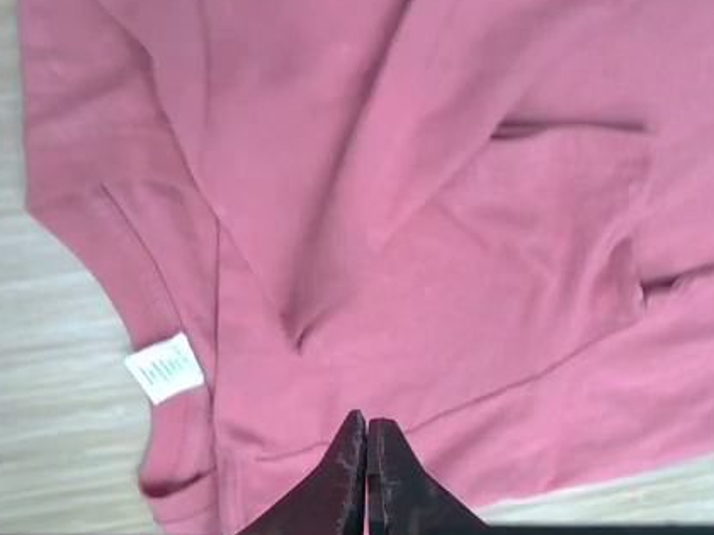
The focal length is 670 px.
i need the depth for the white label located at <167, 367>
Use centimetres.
31.5 centimetres
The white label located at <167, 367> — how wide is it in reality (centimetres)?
2.9 centimetres
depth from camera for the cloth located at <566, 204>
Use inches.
12.2 inches
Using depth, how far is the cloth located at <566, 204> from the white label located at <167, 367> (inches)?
8.0 inches
